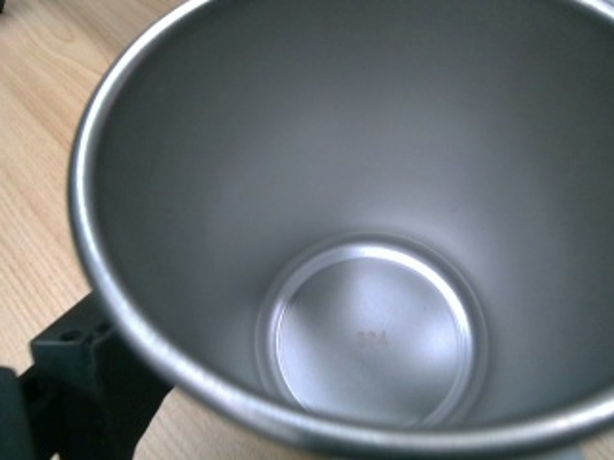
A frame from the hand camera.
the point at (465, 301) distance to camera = 11.3 centimeters
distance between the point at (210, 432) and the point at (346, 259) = 6.8 centimeters
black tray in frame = No
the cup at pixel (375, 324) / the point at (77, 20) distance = 26.2 centimeters
